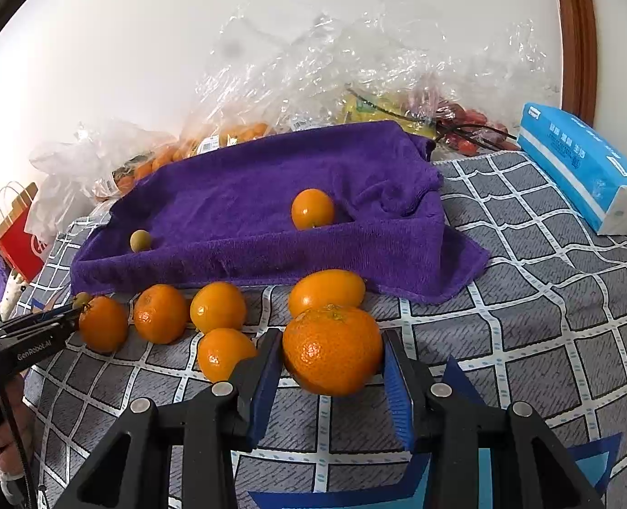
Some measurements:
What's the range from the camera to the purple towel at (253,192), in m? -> 0.29 m or so.
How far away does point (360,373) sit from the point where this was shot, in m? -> About 0.10 m from the camera.
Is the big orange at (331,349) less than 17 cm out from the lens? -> Yes.
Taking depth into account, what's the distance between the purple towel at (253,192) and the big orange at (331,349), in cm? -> approx 23 cm
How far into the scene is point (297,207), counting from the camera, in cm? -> 20 cm or so.
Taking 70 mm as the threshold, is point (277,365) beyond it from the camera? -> Yes.
